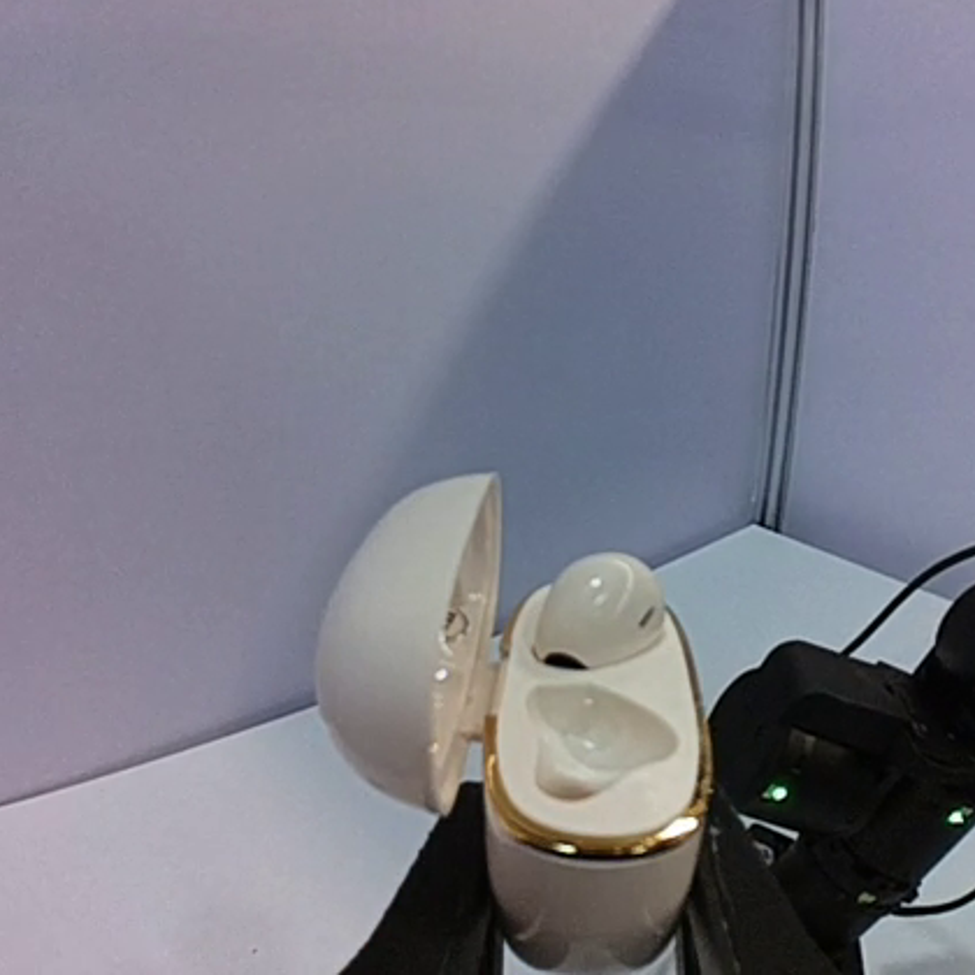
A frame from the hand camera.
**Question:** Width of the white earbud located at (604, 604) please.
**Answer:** 14 mm

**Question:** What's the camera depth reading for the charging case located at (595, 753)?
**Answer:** 70 mm

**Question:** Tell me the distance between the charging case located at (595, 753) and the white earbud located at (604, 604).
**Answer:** 19 mm

